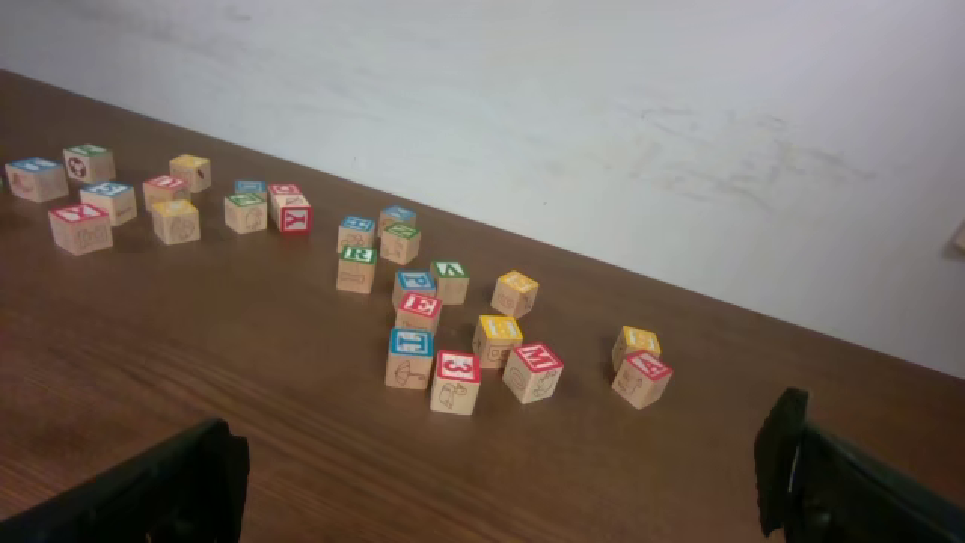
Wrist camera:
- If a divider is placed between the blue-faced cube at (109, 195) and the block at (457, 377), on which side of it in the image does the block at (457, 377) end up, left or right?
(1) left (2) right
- 2
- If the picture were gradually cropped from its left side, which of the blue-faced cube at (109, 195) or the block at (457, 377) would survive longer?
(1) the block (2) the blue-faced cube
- 1
